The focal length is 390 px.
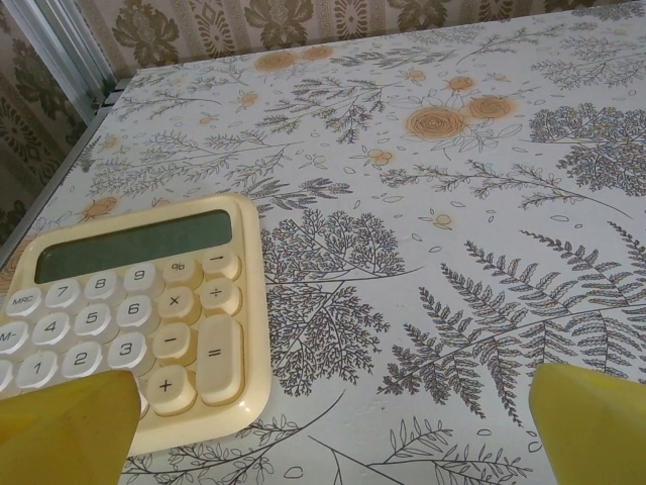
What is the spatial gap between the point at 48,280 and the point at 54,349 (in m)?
0.05

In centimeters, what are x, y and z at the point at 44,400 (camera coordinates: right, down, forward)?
(-5.5, 3.1, 7.6)

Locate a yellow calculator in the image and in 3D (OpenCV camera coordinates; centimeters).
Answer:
[131, 318], at (-8.4, 3.2, 16.8)

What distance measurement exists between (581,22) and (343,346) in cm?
36.0

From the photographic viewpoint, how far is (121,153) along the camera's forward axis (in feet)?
0.99

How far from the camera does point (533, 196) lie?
0.708 feet

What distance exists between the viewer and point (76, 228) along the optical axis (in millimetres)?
212

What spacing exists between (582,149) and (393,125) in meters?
0.12

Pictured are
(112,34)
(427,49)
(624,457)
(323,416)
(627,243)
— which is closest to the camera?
(624,457)

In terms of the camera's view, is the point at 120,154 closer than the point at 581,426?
No

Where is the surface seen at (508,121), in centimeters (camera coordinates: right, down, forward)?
(12.2, -8.1, 26.2)

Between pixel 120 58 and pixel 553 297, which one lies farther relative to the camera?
pixel 120 58

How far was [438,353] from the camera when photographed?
166 millimetres

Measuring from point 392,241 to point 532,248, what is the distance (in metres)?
0.07

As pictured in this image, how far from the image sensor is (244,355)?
15.6cm

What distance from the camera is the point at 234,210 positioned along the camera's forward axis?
0.674 ft

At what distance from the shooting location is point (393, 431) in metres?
0.15

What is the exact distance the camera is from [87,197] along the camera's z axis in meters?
0.27
